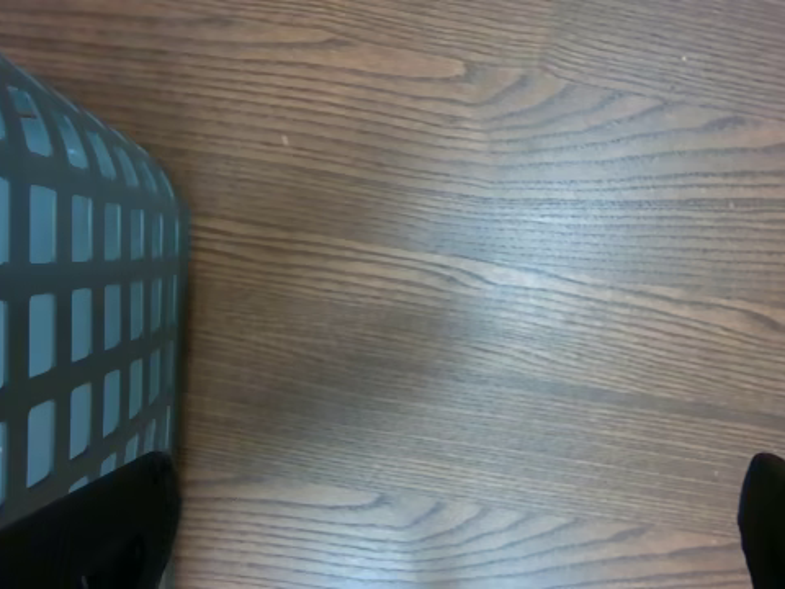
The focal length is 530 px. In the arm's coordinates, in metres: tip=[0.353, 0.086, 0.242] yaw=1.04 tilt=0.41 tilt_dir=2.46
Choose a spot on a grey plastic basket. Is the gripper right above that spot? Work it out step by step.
Grey plastic basket: pixel (59, 215)
Where the gripper would land: (425, 327)
Error right in the image ≈ -0.127 m
Error up in the image ≈ 0.055 m
Image right, in the arm's axes = (cos(yaw), sin(yaw)) = (cos(1.04), sin(1.04)) = (0.506, 0.862)
Image up, in the arm's axes = (-sin(yaw), cos(yaw)) = (-0.862, 0.506)
Move = error right × image right + error up × image up = -0.127 × (0.506, 0.862) + 0.055 × (-0.862, 0.506) = (-0.112, -0.082) m
New position = tip + move = (0.353, 0.086) + (-0.112, -0.082) = (0.241, 0.004) m
Distance to move = √((-0.112)² + (-0.082)²) = 0.139 m
Lined up (within 0.02 m)? 0.139 ≥ 0.02, so no
